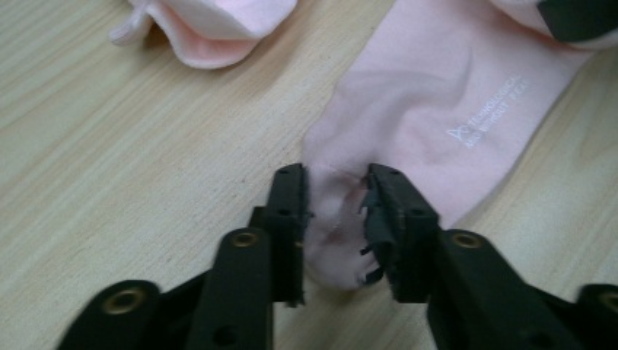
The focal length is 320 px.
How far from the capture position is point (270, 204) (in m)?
0.077

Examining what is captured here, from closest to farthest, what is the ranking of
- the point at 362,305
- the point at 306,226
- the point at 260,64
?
the point at 306,226 < the point at 362,305 < the point at 260,64

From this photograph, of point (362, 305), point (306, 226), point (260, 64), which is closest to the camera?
point (306, 226)

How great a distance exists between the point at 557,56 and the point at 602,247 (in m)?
0.076

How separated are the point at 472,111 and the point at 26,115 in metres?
0.184

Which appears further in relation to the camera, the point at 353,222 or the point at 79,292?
the point at 79,292

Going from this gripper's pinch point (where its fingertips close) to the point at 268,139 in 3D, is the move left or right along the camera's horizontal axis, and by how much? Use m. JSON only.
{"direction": "left", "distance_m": 0.026}

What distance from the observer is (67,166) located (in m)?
0.130

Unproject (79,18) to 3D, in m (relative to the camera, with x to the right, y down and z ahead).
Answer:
(-0.117, -0.080, 0.160)

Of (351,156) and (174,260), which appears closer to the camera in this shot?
(351,156)

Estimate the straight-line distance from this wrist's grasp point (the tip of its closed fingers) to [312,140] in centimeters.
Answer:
2.2

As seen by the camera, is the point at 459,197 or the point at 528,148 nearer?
the point at 459,197

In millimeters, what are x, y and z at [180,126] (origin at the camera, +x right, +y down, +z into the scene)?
(-54, -21, 133)

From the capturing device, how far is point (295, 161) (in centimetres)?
12.4

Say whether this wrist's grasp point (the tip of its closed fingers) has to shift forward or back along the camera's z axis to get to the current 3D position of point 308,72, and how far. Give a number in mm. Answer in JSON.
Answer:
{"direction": "forward", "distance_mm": 25}

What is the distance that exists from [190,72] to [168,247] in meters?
0.078

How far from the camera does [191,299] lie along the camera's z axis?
0.066 metres

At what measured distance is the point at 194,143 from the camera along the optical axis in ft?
0.425

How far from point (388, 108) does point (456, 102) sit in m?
0.027

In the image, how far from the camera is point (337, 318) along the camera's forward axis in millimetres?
103

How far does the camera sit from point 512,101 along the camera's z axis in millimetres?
122

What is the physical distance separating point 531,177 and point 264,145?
101 mm

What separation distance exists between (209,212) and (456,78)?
108 mm

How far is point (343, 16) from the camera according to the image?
0.149 meters

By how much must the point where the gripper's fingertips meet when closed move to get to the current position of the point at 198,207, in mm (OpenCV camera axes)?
(-51, 5, 6)

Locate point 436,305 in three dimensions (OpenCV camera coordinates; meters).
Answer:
(0.029, 0.029, 0.071)

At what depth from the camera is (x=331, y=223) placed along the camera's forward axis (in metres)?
0.088
